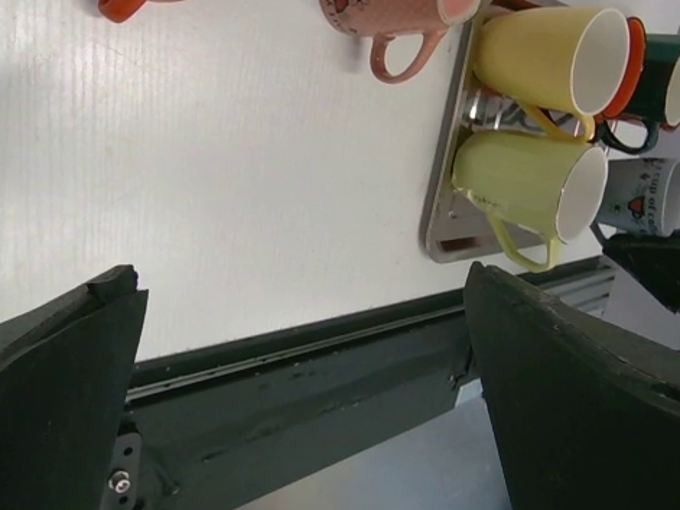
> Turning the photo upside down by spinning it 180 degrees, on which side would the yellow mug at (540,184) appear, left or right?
Left
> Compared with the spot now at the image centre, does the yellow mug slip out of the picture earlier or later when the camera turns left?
Earlier
